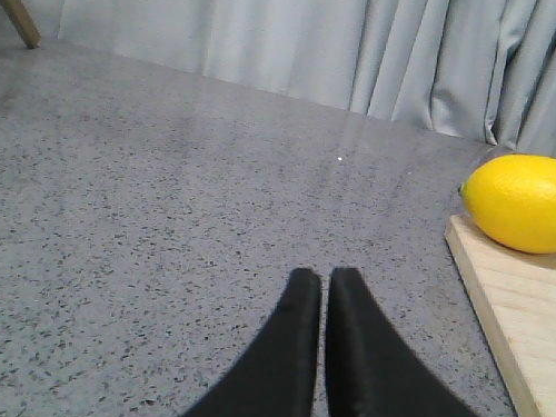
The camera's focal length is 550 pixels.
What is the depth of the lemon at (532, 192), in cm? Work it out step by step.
True span ≈ 6.3 cm
Endpoints: (532, 156), (532, 252)
Span in the image = 252 - 156 = 96 px
Depth = focal length * true span / span in the image = 550 * 6.3 / 96 = 36.1 cm
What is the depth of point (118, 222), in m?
0.321
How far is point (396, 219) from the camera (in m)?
0.424
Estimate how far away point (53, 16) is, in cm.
67.1
